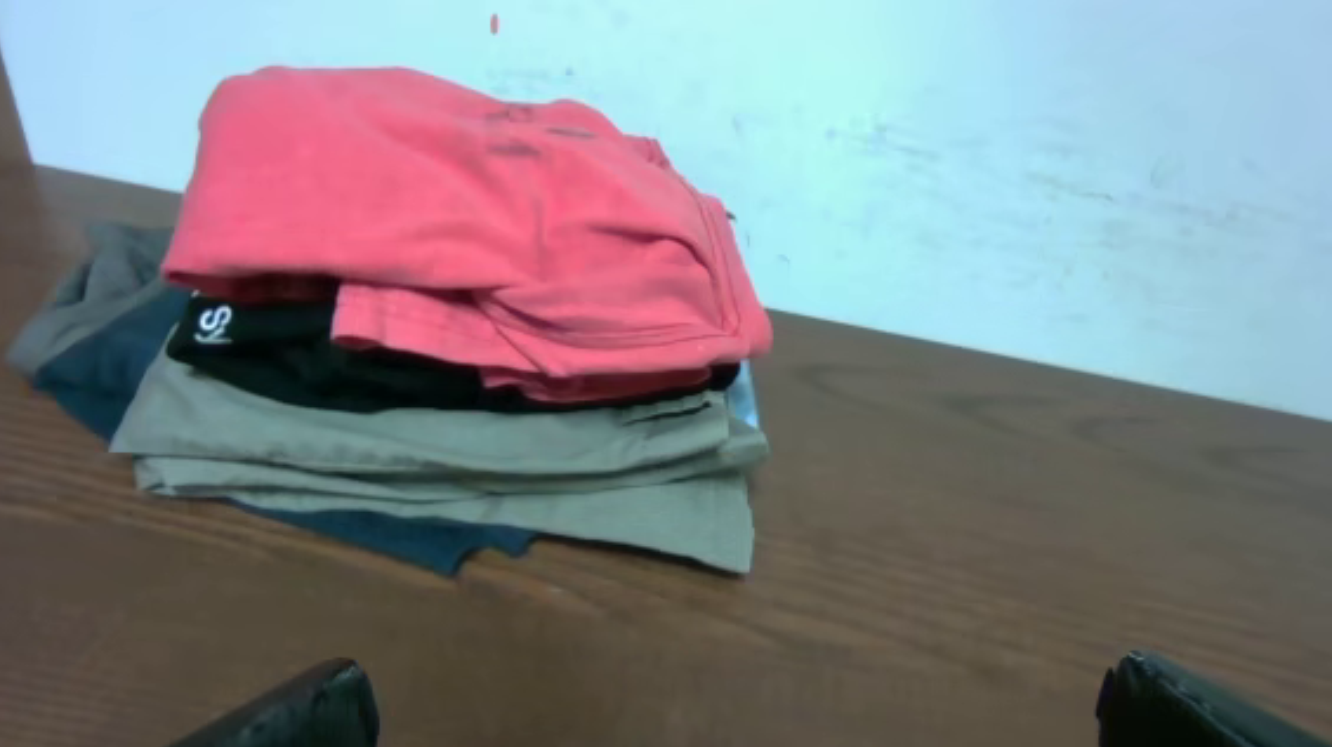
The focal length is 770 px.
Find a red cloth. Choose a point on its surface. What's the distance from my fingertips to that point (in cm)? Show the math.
Where the fingertips would meet: pixel (733, 696), depth ≈ 9.5 cm
Red cloth: pixel (524, 248), depth ≈ 30.3 cm
Forward = object depth - fingertip depth = 30.3 - 9.5 = 20.8 cm
Right of the fingertips ≈ -8.5 cm
Down from the fingertips ≈ -10.4 cm
Straight-line distance = √(forward² + right² + down²) = √(20.8² + (-8.5)² + (-10.4)²) = 24.8 cm
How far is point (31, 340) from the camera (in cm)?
36.2
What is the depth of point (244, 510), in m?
0.33
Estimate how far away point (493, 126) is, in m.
0.33
